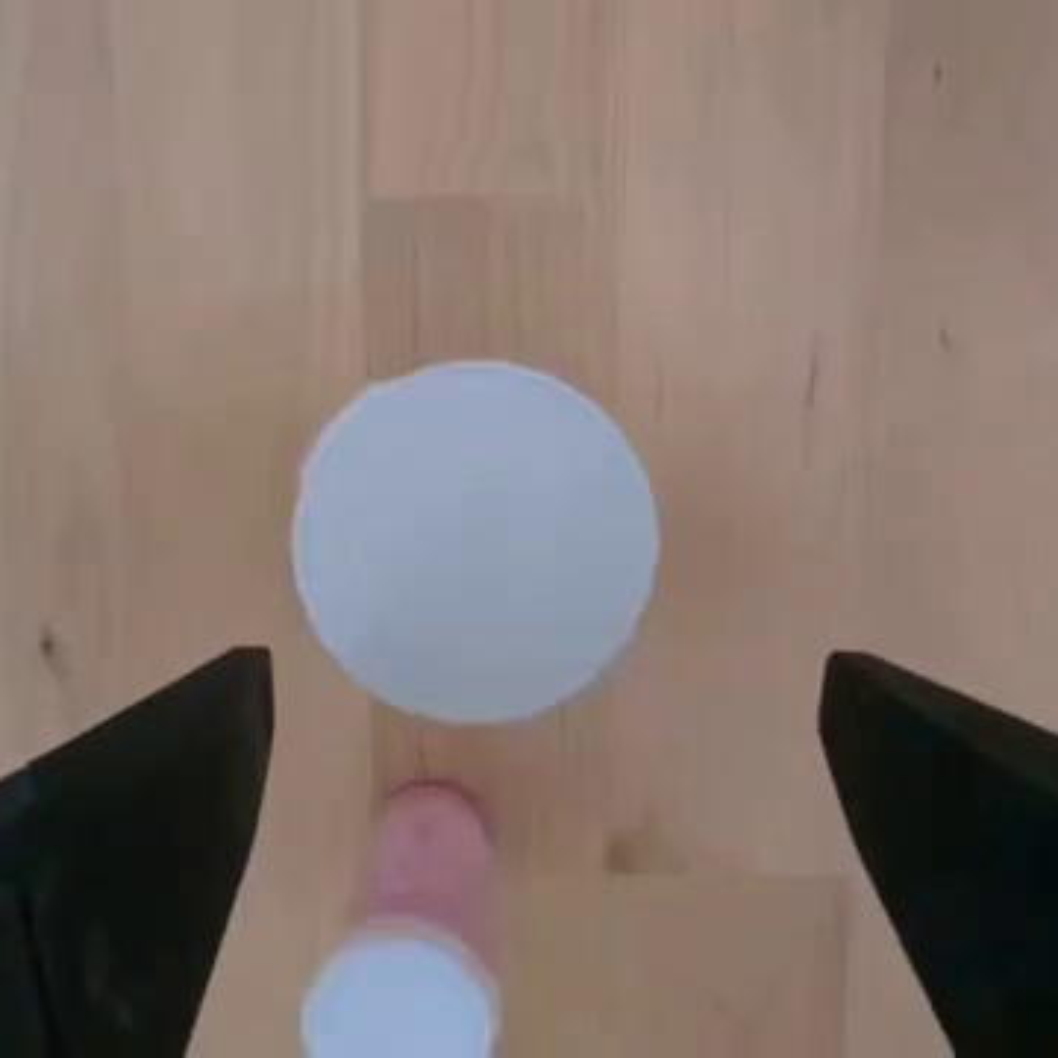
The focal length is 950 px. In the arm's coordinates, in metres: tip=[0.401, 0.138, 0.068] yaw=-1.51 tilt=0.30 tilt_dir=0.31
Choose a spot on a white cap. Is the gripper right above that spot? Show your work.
White cap: at (477, 512)
Spot straight below the gripper: (548, 673)
Error right in the image ≈ -0.009 m
Error up in the image ≈ 0.020 m
Image right, in the arm's axes = (cos(yaw), sin(yaw)) = (cos(-1.51), sin(-1.51)) = (0.061, -0.998)
Image up, in the arm's axes = (-sin(yaw), cos(yaw)) = (0.998, 0.061)
Move = error right * image right + error up * image up = -0.009 * (0.061, -0.998) + 0.020 * (0.998, 0.061) = (0.019, 0.010) m
Goal = tip + move = (0.401, 0.138) + (0.019, 0.010) = (0.420, 0.148) m
Distance to move = sqrt(0.019^2 + 0.010^2) = 0.021 m
Lined up (within 0.02 m)? 0.021 >= 0.02, so no
